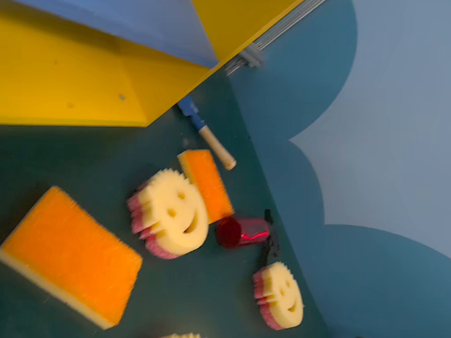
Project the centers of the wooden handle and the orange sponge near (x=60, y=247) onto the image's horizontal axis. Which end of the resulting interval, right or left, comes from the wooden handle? right
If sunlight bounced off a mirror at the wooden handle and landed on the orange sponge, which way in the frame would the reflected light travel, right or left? left
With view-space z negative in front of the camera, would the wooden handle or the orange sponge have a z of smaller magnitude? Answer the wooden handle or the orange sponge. the orange sponge
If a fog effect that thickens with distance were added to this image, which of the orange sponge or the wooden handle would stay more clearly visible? the orange sponge
